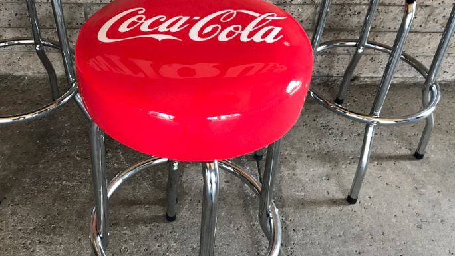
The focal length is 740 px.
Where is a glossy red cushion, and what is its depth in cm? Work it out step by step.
Location: (193, 71)
Edges: (76, 65), (309, 77)
Apparent size = √((309 - 76)² + (77 - 65)²) = 233 px
True size ≈ 40.2 cm
Distance = focal length × true size / apparent size = 740 × 40.2 / 233 = 127.7 cm
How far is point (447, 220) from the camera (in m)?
2.074
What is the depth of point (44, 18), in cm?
242.4
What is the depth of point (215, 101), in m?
1.224
